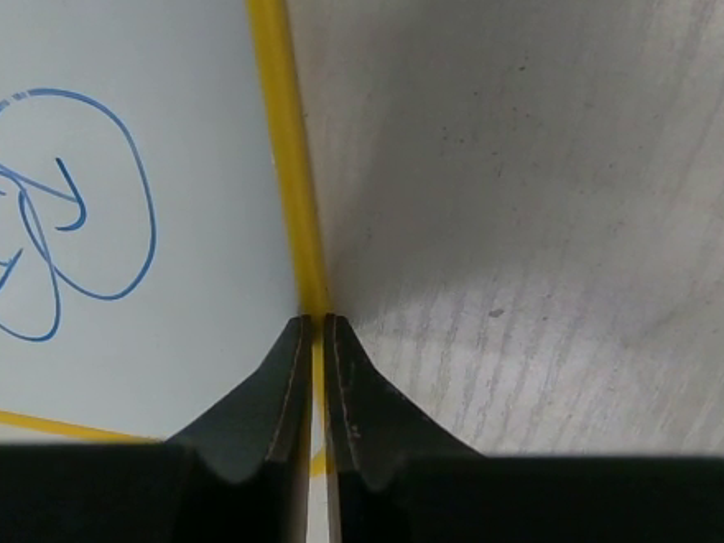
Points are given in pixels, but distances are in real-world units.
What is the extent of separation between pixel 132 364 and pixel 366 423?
0.116 meters

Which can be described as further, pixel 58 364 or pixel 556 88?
pixel 58 364

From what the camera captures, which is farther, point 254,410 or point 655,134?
point 655,134

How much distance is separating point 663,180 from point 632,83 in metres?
0.019

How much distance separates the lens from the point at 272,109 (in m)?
0.127

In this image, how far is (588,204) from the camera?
0.121 meters

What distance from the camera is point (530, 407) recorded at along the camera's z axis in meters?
0.151

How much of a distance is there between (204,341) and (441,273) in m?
0.068

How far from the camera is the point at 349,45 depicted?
117 millimetres

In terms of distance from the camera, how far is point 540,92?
113 mm

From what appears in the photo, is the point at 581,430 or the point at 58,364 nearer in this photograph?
the point at 581,430

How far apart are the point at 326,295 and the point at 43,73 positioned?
0.080 metres

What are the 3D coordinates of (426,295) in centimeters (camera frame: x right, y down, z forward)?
(1.4, 0.5, 14.2)

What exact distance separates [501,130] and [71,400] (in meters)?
0.160

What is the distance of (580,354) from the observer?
0.140 m

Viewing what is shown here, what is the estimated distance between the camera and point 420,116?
12.0 cm

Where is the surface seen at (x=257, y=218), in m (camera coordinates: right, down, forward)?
(-0.023, -0.012, 0.142)

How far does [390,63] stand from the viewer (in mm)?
117

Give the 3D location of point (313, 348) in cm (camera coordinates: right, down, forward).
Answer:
(-1.2, 1.8, 15.1)

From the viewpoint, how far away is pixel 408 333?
0.488 ft

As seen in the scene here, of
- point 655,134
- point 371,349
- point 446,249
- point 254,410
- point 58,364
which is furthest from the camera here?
point 58,364

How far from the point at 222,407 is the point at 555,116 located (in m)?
0.075

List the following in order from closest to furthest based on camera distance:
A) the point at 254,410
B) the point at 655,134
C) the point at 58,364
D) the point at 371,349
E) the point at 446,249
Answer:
the point at 254,410 → the point at 655,134 → the point at 446,249 → the point at 371,349 → the point at 58,364
